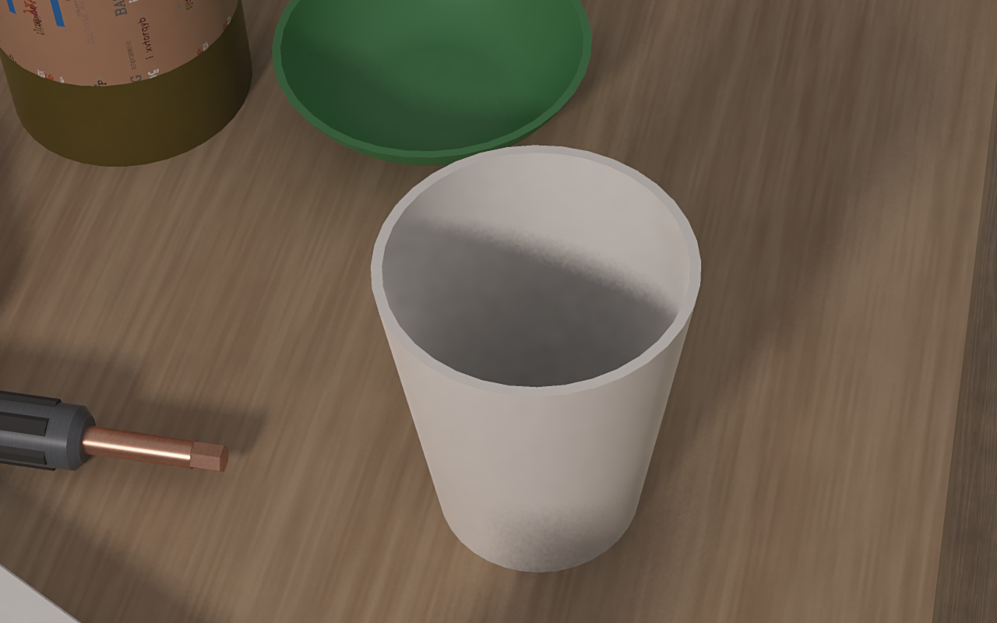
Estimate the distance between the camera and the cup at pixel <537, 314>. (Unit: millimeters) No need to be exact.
Around 613 mm.
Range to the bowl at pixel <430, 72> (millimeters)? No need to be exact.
Around 738 mm.
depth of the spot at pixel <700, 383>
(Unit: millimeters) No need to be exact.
Around 649 mm.
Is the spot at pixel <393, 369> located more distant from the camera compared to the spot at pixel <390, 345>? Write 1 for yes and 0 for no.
1
